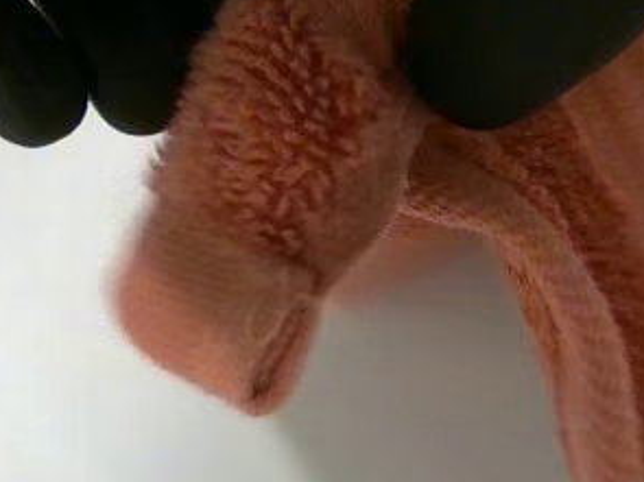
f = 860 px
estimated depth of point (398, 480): 21.2 cm.
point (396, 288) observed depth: 23.4 cm.
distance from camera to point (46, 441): 29.6 cm.
